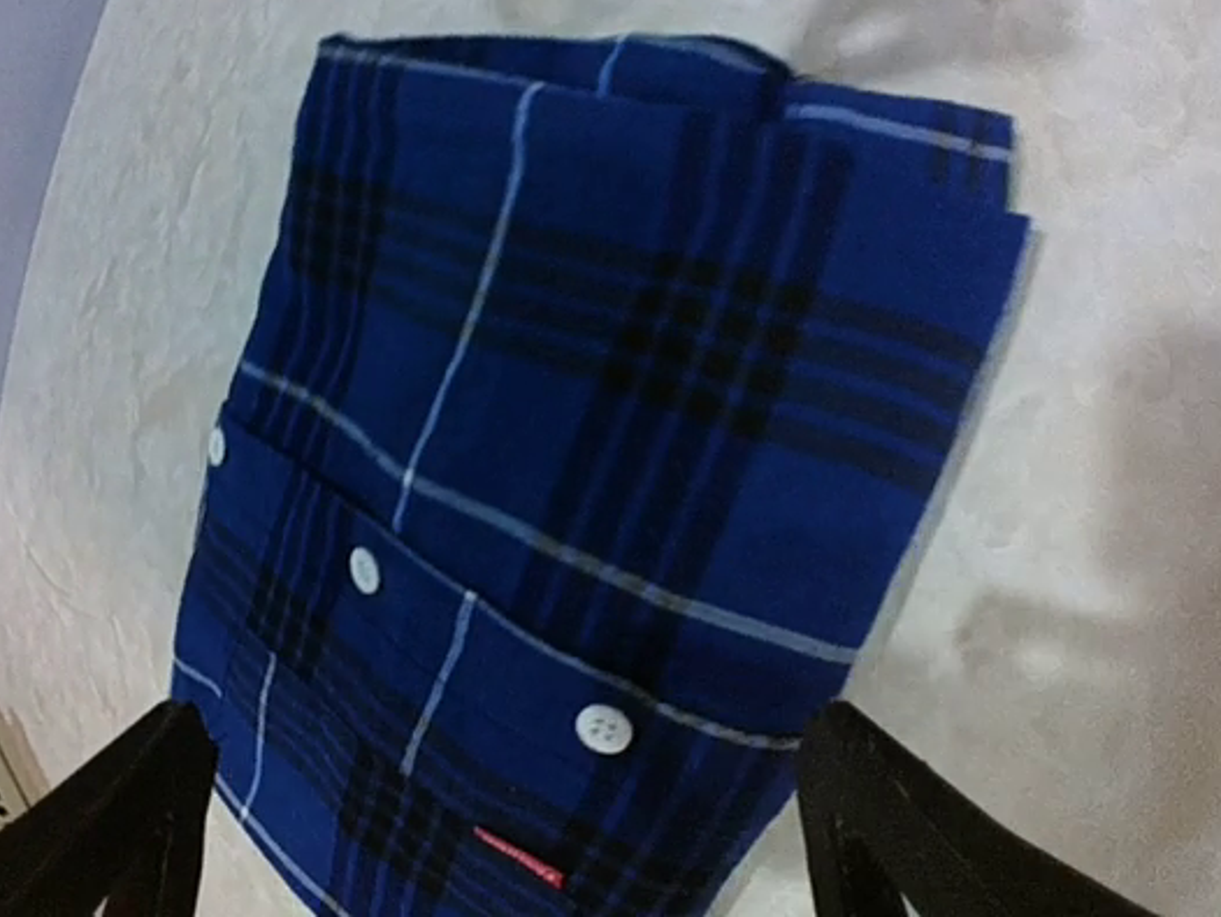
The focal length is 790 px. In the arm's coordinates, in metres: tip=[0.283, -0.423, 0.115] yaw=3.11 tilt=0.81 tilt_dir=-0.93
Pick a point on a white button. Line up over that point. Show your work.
White button: pixel (602, 725)
Where the gripper would land: (691, 655)
Error right in the image ~ -0.019 m
Error up in the image ~ -0.017 m
Image right, in the arm's axes = (cos(yaw), sin(yaw)) = (cos(3.11), sin(3.11)) = (-1.000, 0.032)
Image up, in the arm's axes = (-sin(yaw), cos(yaw)) = (-0.032, -1.000)
Move = error right * image right + error up * image up = -0.019 * (-1.000, 0.032) + (-0.017) * (-0.032, -1.000) = (0.020, 0.016) m
Goal = tip + move = (0.283, -0.423) + (0.020, 0.016) = (0.303, -0.407) m
Length of the move = sqrt(0.020**2 + 0.016**2) = 0.026 m
Lined up already (within 0.02 m)? 0.026 >= 0.02, so no
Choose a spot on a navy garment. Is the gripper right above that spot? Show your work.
Navy garment: pixel (627, 323)
Where the gripper would land: (691, 655)
Error right in the image ~ -0.015 m
Error up in the image ~ 0.071 m
Image right, in the arm's axes = (cos(yaw), sin(yaw)) = (cos(3.11), sin(3.11)) = (-1.000, 0.032)
Image up, in the arm's axes = (-sin(yaw), cos(yaw)) = (-0.032, -1.000)
Move = error right * image right + error up * image up = -0.015 * (-1.000, 0.032) + 0.071 * (-0.032, -1.000) = (0.013, -0.071) m
Goal = tip + move = (0.283, -0.423) + (0.013, -0.071) = (0.296, -0.494) m
Length of the move = sqrt(0.013**2 + (-0.071)**2) = 0.072 m
Lined up (within 0.02 m)? 0.072 >= 0.02, so no
